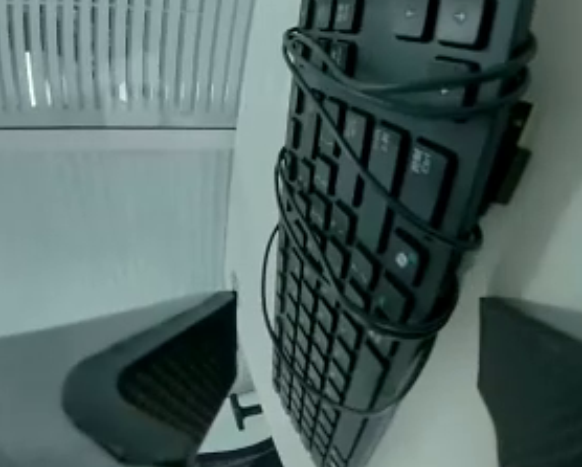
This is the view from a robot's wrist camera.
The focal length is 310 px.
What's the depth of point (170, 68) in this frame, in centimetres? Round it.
Around 38cm.
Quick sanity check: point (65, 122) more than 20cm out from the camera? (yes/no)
Yes.
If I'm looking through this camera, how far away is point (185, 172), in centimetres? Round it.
Around 49cm.
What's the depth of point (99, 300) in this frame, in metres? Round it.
Around 0.63m.
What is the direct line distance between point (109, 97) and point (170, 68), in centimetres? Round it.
Around 9cm.
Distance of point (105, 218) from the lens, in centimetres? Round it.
Around 51cm.
